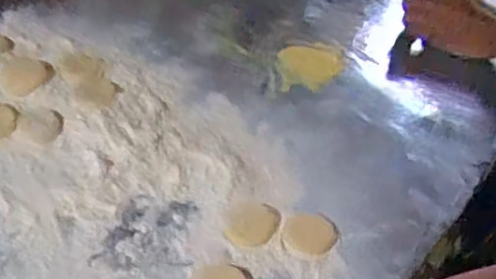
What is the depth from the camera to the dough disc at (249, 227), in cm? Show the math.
Edges: (225, 224), (279, 224)
Actual size across the line of sight: about 5.2 cm
Apparent size = 279 - 225 = 54 px
Focal length: about 590 px
Distance from the camera = focal length * actual size / apparent size = 590 * 5.2 / 54 = 56.8 cm
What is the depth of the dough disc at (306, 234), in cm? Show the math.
Edges: (280, 234), (338, 234)
Actual size across the line of sight: about 5.5 cm
Apparent size = 338 - 280 = 58 px
Distance from the camera = focal length * actual size / apparent size = 590 * 5.5 / 58 = 55.9 cm
